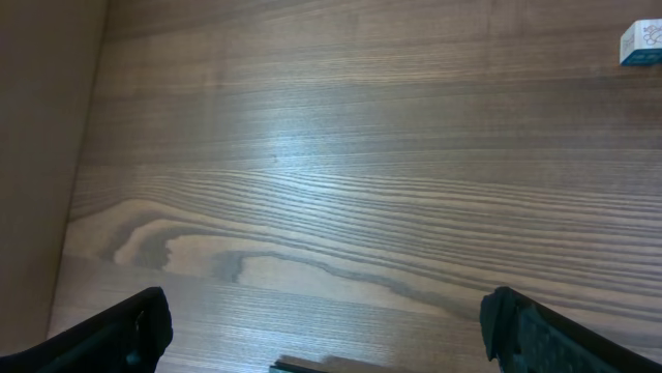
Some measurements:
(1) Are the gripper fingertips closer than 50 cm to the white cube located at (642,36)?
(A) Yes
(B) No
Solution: A
